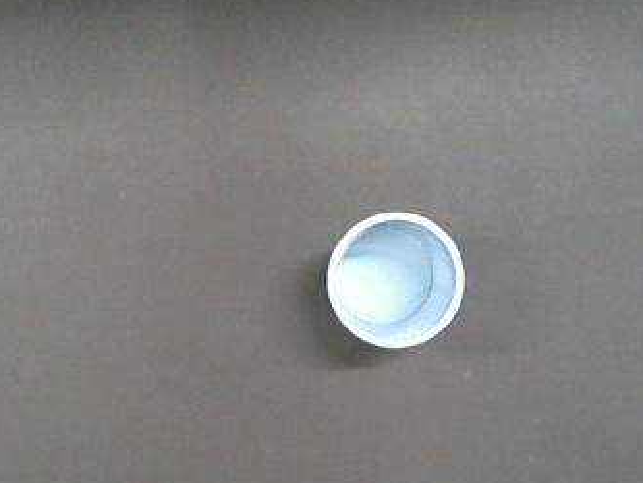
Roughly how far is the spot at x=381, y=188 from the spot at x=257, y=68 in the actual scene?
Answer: 13.5 centimetres.
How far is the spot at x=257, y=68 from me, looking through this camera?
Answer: 60.2 centimetres.
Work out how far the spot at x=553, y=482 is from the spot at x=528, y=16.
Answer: 36.6 centimetres.
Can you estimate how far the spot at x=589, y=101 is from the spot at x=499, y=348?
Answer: 20.4 centimetres.
